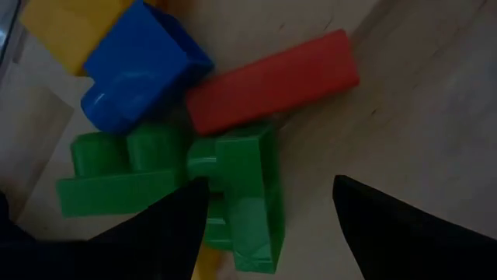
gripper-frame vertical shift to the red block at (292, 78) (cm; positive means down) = -4
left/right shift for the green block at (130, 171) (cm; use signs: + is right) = -7
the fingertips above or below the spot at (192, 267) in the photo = above
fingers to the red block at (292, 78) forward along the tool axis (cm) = 2
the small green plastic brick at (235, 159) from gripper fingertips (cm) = 2
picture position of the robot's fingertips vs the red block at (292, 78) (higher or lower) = lower
